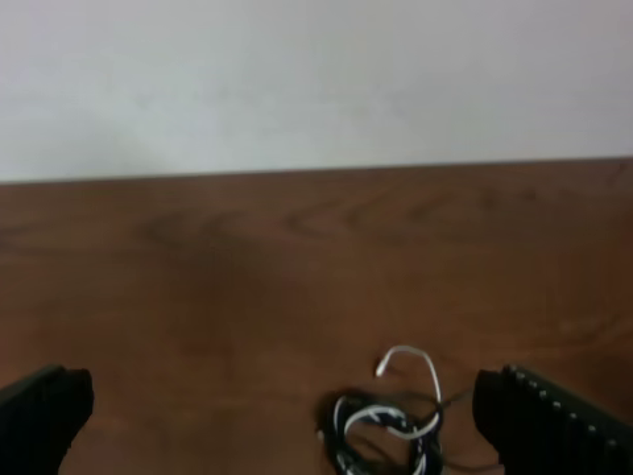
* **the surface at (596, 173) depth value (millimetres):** 820
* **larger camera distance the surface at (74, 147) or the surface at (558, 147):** surface at (558, 147)
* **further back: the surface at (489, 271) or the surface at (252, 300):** surface at (489, 271)
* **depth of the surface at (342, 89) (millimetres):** 582
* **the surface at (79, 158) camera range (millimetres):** 572
